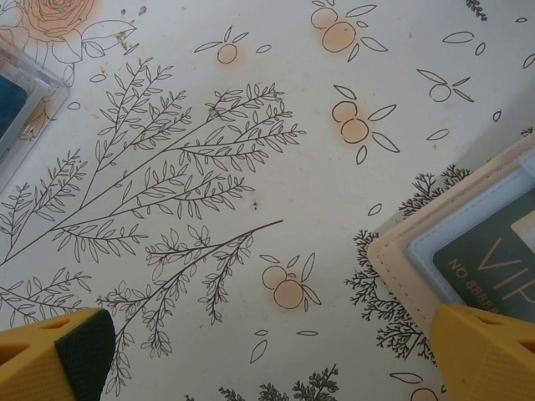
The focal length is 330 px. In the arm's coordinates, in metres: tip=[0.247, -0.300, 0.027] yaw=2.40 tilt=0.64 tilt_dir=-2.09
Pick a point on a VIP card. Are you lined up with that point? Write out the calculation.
VIP card: pixel (493, 260)
Going straight down, the gripper lands at: (280, 312)
Gap right in the image ~ 0.064 m
Gap up in the image ~ 0.016 m
Image right, in the arm's axes = (cos(yaw), sin(yaw)) = (cos(2.40), sin(2.40)) = (-0.737, 0.675)
Image up, in the arm's axes = (-sin(yaw), cos(yaw)) = (-0.675, -0.737)
Move = gap right * image right + gap up * image up = 0.064 * (-0.737, 0.675) + 0.016 * (-0.675, -0.737) = (-0.058, 0.031) m
Goal = tip + move = (0.247, -0.300) + (-0.058, 0.031) = (0.189, -0.269) m
Distance to move = sqrt((-0.058)**2 + 0.031**2) = 0.066 m
Lined up (within 0.02 m)? 0.066 >= 0.02, so no
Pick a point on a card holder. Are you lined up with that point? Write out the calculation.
Card holder: pixel (418, 251)
Going straight down, the gripper lands at: (280, 312)
Gap right in the image ~ 0.045 m
Gap up in the image ~ 0.019 m
Image right, in the arm's axes = (cos(yaw), sin(yaw)) = (cos(2.40), sin(2.40)) = (-0.737, 0.675)
Image up, in the arm's axes = (-sin(yaw), cos(yaw)) = (-0.675, -0.737)
Move = gap right * image right + gap up * image up = 0.045 * (-0.737, 0.675) + 0.019 * (-0.675, -0.737) = (-0.046, 0.016) m
Goal = tip + move = (0.247, -0.300) + (-0.046, 0.016) = (0.201, -0.284) m
Distance to move = sqrt((-0.046)**2 + 0.016**2) = 0.049 m
Lined up (within 0.02 m)? 0.049 >= 0.02, so no
